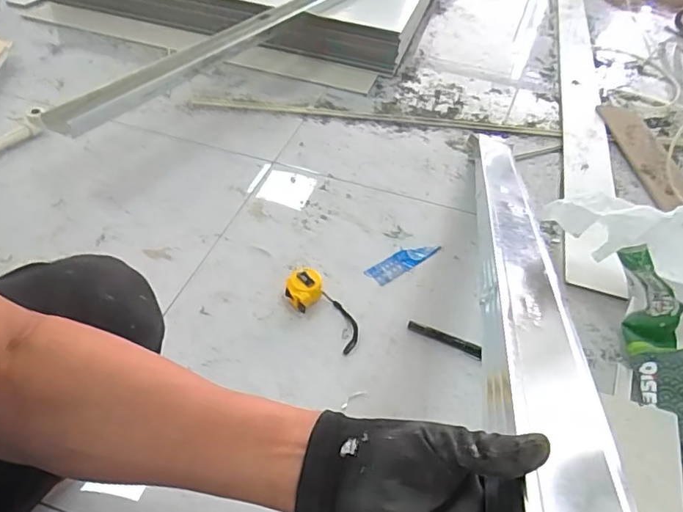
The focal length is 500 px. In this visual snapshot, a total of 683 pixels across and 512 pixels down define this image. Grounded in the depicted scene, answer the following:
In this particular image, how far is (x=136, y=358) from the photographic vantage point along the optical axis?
1.059 feet

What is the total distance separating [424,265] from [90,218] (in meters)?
0.631

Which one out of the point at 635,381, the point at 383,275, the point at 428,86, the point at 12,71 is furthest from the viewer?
the point at 428,86

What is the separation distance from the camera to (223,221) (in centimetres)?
98.2

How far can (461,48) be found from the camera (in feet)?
4.876

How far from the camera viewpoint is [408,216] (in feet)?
3.466

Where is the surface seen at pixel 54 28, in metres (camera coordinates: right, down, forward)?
(-0.764, -0.605, 1.328)

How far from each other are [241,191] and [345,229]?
240mm

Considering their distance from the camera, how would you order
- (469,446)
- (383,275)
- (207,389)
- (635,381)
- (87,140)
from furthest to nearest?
(87,140), (383,275), (635,381), (207,389), (469,446)

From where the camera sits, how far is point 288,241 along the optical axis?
0.965m

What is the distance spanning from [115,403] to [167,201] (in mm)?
762

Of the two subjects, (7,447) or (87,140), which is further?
(87,140)

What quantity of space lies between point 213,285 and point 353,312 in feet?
0.806

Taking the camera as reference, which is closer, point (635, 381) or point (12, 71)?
point (635, 381)

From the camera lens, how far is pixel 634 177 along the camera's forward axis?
1121mm

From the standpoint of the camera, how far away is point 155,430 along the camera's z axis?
29.8cm

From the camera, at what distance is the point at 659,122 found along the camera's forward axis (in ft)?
4.101

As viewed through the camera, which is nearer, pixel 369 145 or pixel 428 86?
pixel 369 145

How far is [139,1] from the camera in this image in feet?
4.323

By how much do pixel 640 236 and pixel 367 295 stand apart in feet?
1.442

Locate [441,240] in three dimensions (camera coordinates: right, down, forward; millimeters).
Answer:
(198, -30, 1004)

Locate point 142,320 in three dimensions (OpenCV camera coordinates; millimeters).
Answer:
(-155, 50, 390)

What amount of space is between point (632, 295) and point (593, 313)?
0.083 m
